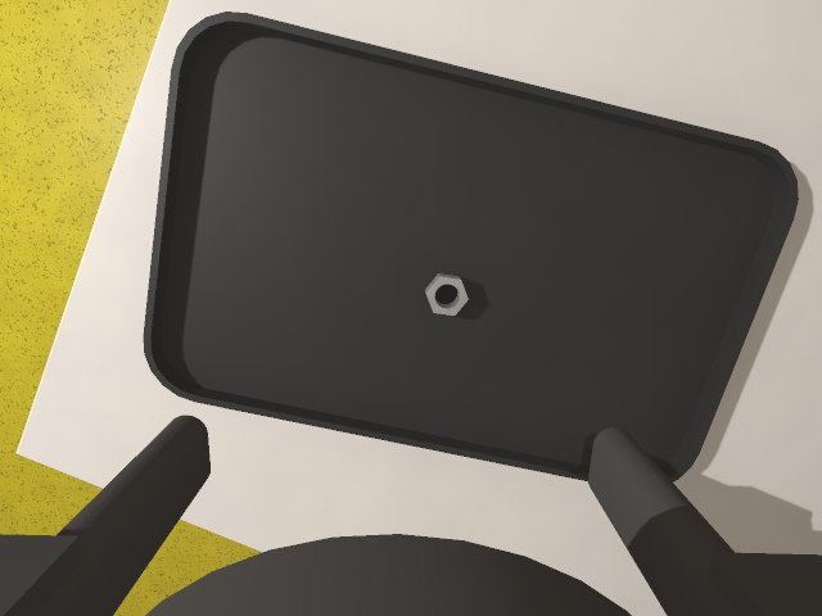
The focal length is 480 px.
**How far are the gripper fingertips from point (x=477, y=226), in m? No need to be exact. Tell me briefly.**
Distance from the fingertips to point (x=477, y=226): 0.14 metres.

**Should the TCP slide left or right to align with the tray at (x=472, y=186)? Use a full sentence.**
To grasp the tray at (x=472, y=186), the jaws have to slide right.

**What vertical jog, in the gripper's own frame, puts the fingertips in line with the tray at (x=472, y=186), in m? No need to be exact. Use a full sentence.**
The vertical component of the tray at (x=472, y=186)'s offset from the gripper axis, in the wrist image, is 0.07 metres up.

